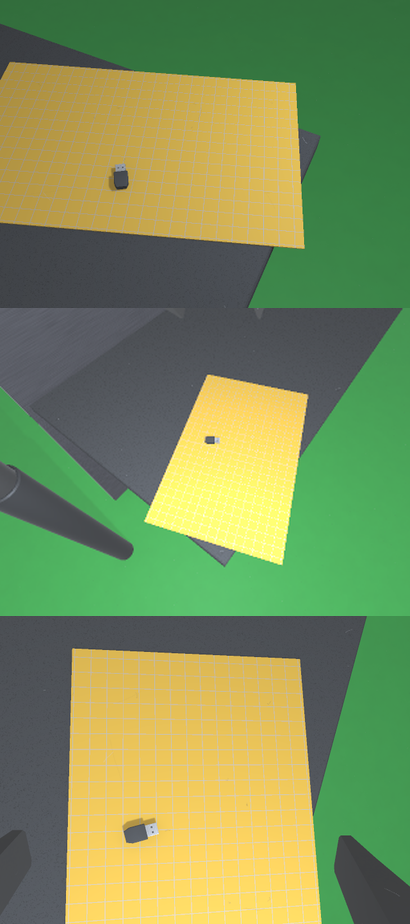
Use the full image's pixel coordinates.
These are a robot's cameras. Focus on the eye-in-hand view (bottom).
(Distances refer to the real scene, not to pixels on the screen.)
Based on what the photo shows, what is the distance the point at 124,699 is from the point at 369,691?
1217 mm

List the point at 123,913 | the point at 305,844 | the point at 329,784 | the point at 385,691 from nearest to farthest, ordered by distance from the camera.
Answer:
the point at 123,913, the point at 305,844, the point at 329,784, the point at 385,691

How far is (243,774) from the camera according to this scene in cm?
43.8

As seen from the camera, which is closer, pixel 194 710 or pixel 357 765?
pixel 194 710

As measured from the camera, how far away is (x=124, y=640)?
0.446 meters

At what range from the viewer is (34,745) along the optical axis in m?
0.410

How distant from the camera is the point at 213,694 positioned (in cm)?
45.0

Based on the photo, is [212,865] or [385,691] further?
[385,691]

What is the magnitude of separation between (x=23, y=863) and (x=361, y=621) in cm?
50.8

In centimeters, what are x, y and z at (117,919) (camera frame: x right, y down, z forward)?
(-8.7, 14.8, 39.1)

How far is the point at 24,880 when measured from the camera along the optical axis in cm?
38.6

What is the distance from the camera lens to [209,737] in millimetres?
440

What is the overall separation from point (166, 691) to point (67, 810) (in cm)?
16.6

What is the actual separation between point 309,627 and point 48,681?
0.315 meters

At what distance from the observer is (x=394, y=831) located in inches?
52.54

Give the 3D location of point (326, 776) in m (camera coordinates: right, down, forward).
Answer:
(0.414, 0.023, 1.330)

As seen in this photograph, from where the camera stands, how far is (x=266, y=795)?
0.438 meters

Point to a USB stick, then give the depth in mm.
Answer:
[140,833], 402 mm
